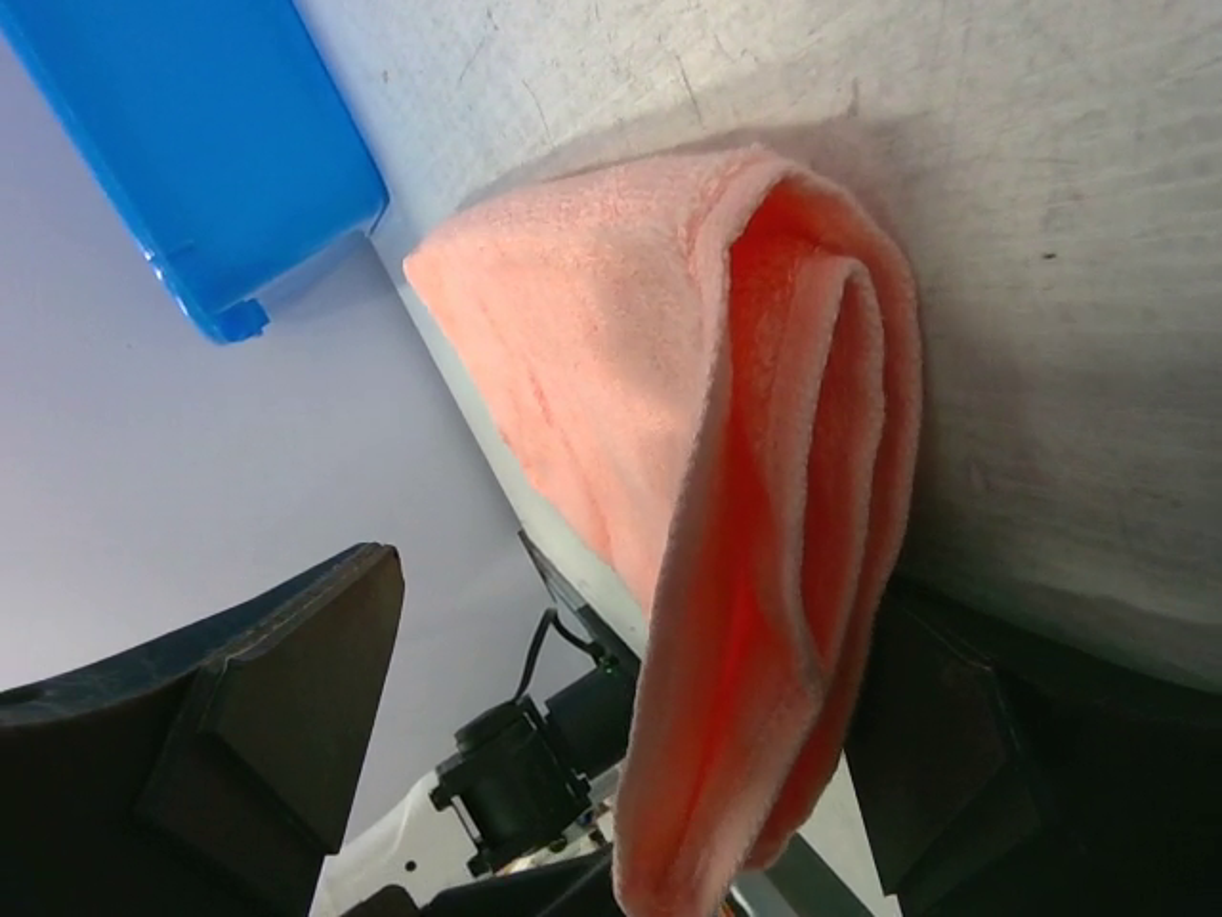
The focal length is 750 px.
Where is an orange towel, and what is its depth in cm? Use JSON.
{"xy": [722, 333], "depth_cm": 9.3}
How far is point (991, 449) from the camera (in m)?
0.096
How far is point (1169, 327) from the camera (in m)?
0.068
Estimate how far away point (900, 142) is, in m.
0.085
